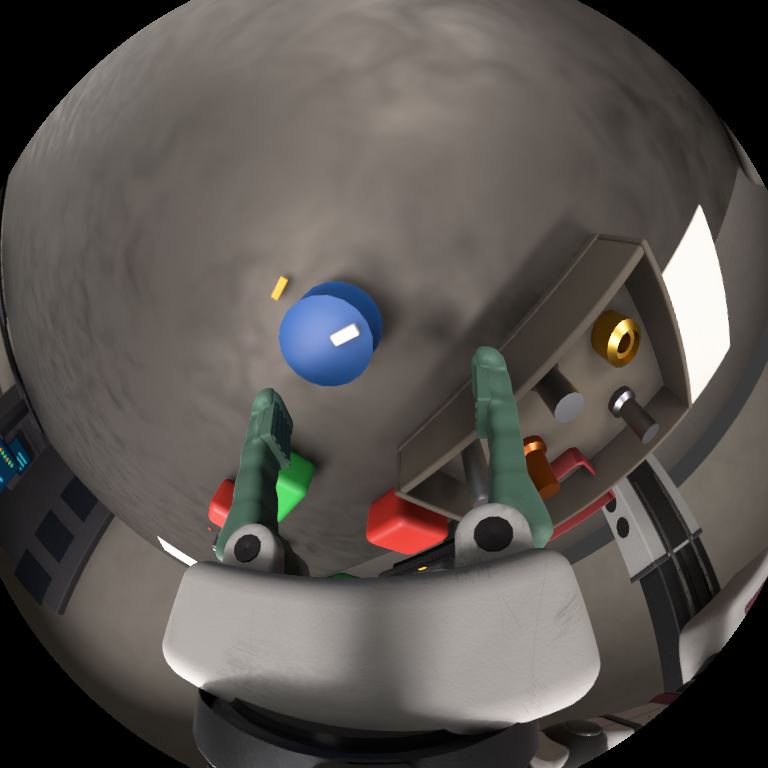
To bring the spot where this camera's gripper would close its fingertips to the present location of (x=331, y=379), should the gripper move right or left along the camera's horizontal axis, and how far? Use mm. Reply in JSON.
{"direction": "left", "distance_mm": 24}

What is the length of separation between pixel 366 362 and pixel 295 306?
0.154 feet

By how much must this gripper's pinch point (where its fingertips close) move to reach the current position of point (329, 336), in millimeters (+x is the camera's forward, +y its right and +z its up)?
(-10, -23, 27)

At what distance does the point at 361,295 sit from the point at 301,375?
0.186 ft

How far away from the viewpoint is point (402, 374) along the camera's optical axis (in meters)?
0.18

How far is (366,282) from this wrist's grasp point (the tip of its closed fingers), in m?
0.07

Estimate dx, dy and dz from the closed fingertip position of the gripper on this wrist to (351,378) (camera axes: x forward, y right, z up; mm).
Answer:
(4, -13, 6)

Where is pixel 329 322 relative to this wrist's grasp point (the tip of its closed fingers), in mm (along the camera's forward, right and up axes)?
(-14, -22, 33)

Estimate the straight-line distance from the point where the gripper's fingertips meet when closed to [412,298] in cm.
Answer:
6.1

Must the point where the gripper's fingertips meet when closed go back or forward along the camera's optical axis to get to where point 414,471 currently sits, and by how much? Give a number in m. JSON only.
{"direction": "forward", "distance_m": 0.026}

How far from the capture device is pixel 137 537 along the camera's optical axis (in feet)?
4.92

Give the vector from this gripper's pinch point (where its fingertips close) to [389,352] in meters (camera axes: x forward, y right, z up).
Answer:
(0.034, 0.008, 0.024)

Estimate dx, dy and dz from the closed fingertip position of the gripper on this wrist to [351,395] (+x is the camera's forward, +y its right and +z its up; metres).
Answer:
(0.053, -0.019, -0.005)

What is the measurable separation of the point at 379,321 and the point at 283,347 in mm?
57

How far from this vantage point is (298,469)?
20.9 centimetres

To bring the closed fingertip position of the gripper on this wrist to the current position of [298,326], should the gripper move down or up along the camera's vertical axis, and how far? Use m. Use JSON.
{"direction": "up", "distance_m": 0.032}

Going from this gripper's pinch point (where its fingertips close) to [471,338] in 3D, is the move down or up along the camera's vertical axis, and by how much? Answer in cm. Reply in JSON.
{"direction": "up", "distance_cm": 3.3}

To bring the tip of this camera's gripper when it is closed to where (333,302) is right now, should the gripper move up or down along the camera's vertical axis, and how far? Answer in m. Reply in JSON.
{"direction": "up", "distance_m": 0.042}

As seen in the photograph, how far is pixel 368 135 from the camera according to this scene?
0.10 metres

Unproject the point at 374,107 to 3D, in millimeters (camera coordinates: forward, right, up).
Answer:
(88, -5, 160)
